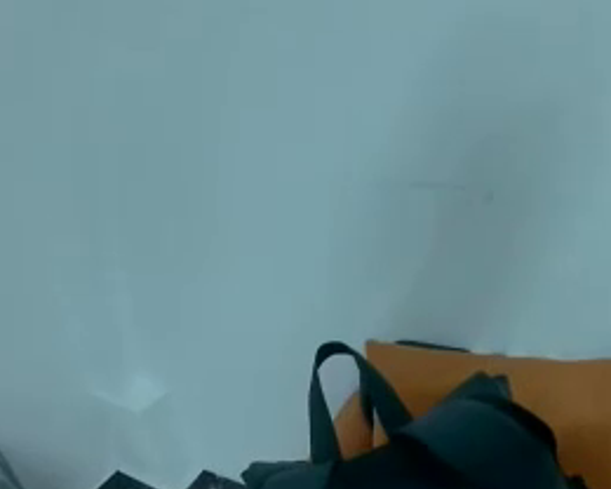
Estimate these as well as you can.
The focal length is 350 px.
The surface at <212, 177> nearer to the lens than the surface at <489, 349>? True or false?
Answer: false
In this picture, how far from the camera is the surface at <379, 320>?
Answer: 26.6 inches from the camera.
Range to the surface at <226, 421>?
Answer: It's about 37.7 inches away.
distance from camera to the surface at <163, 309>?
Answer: The surface at <163, 309> sits about 37.6 inches away.
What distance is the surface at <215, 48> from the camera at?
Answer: 29.5 inches from the camera.
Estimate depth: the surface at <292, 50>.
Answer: Roughly 26.5 inches.
